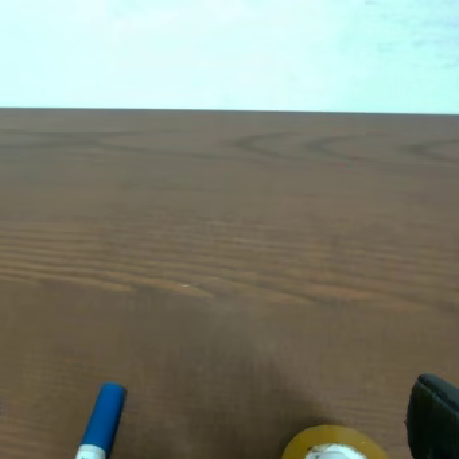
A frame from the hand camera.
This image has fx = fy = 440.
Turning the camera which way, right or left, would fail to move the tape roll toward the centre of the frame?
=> Left.
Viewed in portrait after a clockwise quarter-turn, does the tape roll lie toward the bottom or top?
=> Bottom.
